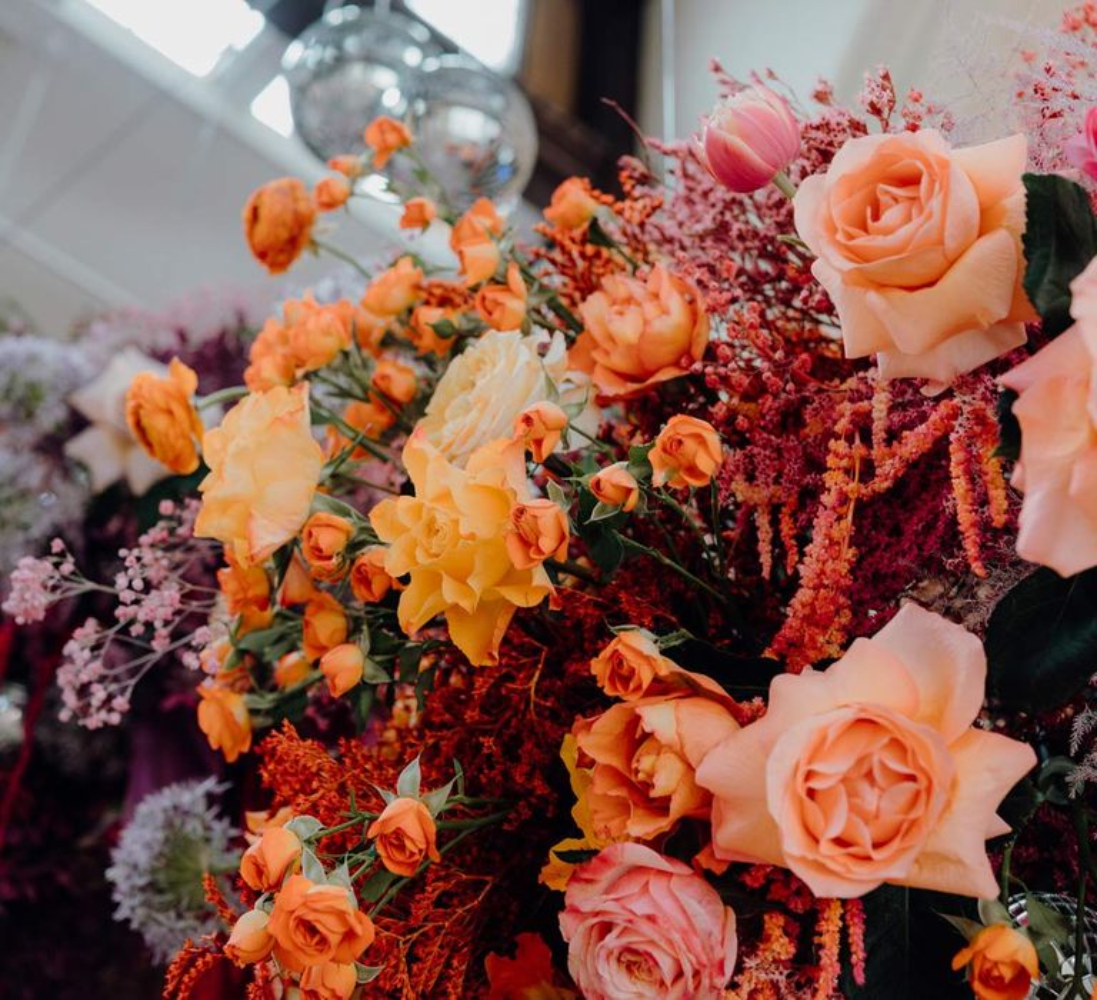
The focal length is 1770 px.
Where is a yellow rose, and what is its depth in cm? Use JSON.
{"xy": [459, 543], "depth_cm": 65.0}
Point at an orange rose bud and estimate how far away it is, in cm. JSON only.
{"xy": [166, 416], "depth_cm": 78.6}
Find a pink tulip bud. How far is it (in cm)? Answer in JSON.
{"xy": [749, 139], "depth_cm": 66.7}
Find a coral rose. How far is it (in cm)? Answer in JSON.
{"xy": [872, 767], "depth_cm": 58.3}
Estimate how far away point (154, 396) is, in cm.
78.3
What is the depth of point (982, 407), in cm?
63.4
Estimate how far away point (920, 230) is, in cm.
60.6
